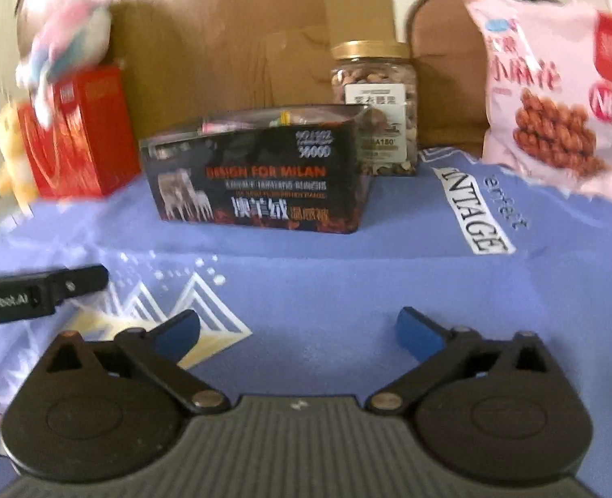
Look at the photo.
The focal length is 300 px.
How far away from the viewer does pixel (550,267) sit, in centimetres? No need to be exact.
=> 15 cm
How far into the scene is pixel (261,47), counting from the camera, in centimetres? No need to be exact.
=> 34 cm
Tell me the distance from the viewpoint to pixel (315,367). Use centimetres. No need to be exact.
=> 13 cm
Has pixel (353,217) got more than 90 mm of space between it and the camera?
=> Yep
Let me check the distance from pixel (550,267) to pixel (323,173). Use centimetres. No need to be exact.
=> 17 cm
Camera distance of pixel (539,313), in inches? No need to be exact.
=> 5 in
